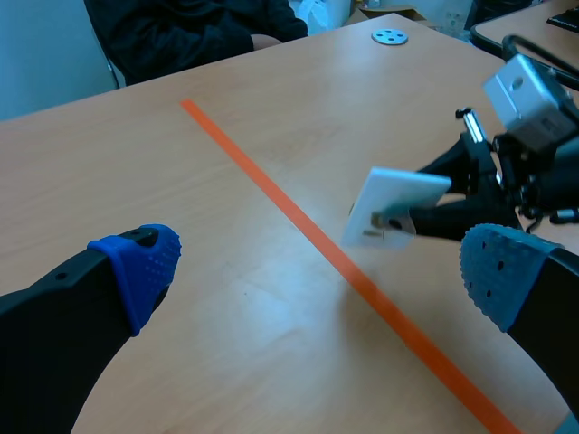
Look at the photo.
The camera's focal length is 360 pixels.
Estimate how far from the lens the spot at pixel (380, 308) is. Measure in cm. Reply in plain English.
The distance from the camera to the spot at pixel (380, 308) is 33.1 cm.

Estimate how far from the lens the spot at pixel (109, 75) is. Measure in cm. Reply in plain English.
The distance from the camera to the spot at pixel (109, 75) is 99.5 cm.

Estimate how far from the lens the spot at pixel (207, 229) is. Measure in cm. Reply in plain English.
The distance from the camera to the spot at pixel (207, 229) is 38.3 cm.

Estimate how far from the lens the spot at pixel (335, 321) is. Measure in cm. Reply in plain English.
The distance from the camera to the spot at pixel (335, 321) is 32.3 cm.

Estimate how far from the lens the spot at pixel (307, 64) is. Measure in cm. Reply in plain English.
The distance from the camera to the spot at pixel (307, 64) is 59.7 cm.

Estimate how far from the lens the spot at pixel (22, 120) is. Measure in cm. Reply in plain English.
The distance from the camera to the spot at pixel (22, 120) is 49.4 cm.

